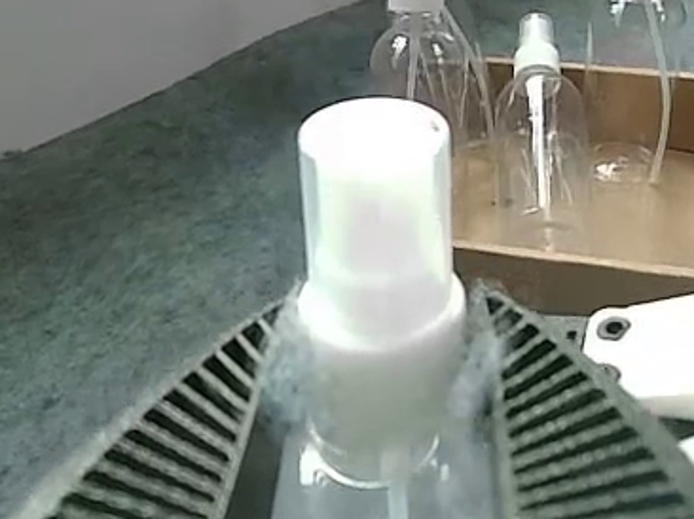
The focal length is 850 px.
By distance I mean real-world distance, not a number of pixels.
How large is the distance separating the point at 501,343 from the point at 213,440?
1.55 inches

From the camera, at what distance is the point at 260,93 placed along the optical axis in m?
0.553

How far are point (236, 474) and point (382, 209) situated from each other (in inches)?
1.35

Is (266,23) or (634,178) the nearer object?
(634,178)

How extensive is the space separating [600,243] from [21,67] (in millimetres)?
319

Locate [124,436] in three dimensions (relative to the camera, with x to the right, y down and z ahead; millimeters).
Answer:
(-26, 20, 102)

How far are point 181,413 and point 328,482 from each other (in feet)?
0.095

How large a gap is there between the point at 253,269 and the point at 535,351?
1.005 ft

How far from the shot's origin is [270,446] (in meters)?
0.109

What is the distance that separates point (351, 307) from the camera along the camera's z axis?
0.108 metres

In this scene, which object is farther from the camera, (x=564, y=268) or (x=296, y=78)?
(x=296, y=78)

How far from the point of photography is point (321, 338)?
111 mm

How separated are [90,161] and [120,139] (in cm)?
2.7

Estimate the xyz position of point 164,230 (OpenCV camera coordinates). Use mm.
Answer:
(-94, -15, 441)

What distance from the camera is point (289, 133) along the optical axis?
1.666 ft

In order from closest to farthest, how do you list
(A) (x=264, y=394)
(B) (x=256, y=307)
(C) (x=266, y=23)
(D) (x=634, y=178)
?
(A) (x=264, y=394) → (B) (x=256, y=307) → (D) (x=634, y=178) → (C) (x=266, y=23)

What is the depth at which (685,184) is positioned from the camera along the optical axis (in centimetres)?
42.4

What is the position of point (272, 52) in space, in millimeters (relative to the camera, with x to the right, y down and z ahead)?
(-51, -142, 577)

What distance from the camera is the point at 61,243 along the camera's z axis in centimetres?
43.9

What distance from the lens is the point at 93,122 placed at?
510mm

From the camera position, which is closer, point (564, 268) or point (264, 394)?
point (264, 394)

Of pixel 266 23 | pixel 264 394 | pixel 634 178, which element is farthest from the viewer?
pixel 266 23

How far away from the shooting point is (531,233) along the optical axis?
0.403m
